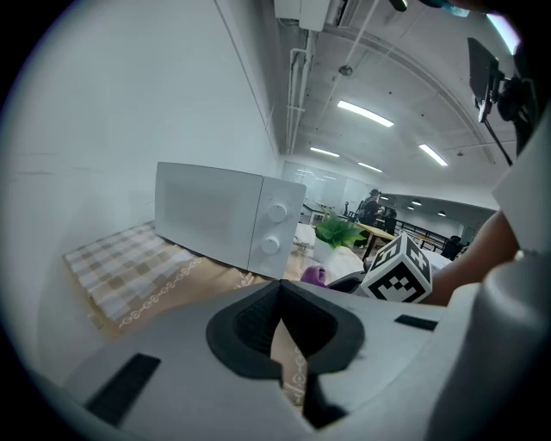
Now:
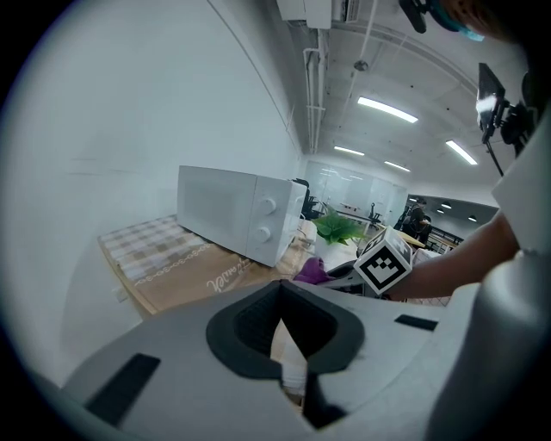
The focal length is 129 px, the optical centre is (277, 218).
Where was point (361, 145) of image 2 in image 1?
[336, 147]
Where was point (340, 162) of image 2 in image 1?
[315, 162]
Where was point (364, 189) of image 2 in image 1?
[338, 189]
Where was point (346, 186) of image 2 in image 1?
[321, 186]
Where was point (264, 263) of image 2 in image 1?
[270, 276]
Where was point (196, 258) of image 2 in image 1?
[187, 279]
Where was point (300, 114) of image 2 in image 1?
[278, 115]
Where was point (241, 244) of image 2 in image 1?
[242, 256]
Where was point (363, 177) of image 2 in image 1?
[338, 177]
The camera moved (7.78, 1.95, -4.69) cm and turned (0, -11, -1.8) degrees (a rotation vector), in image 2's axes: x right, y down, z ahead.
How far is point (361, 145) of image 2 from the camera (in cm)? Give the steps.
In image 1: (336, 147)
Lens distortion: too large to triangulate
Depth ~ 405.9 cm
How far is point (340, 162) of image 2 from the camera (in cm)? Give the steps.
In image 1: (315, 162)
Lens distortion: too large to triangulate
Depth ~ 476.9 cm
